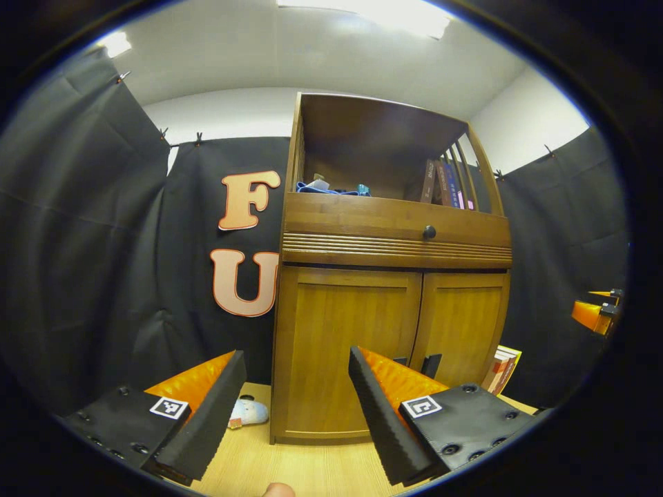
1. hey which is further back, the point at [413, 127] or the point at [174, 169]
The point at [174, 169] is the more distant one.
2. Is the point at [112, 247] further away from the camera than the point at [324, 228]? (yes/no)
yes
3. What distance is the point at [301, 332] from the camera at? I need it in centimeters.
I'd estimate 38.5 centimetres.
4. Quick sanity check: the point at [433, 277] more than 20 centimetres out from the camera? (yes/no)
yes
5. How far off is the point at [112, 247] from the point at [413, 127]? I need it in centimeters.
The distance is about 121.5 centimetres.
